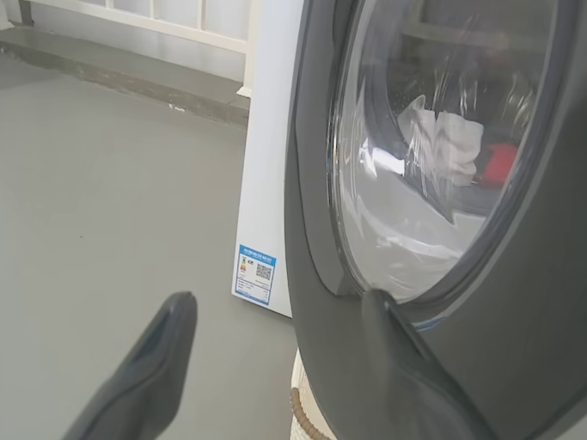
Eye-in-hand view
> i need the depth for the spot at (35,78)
~162 centimeters
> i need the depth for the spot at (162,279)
~81 centimeters
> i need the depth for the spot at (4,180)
~102 centimeters
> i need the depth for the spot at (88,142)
~126 centimeters
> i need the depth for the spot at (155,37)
~159 centimeters
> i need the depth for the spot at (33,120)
~133 centimeters
